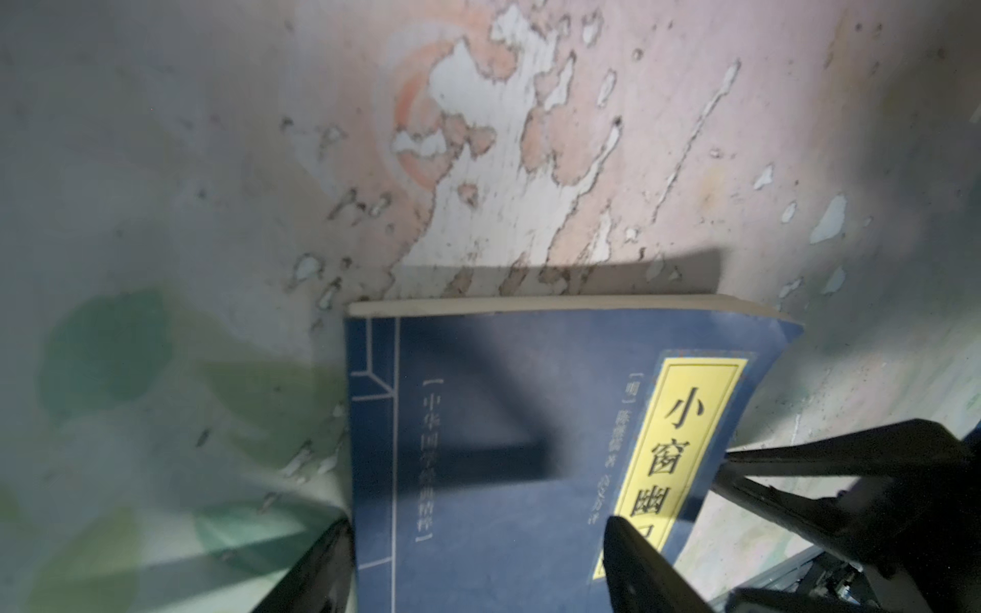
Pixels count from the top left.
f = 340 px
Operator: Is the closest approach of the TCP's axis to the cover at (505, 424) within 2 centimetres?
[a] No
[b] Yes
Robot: a
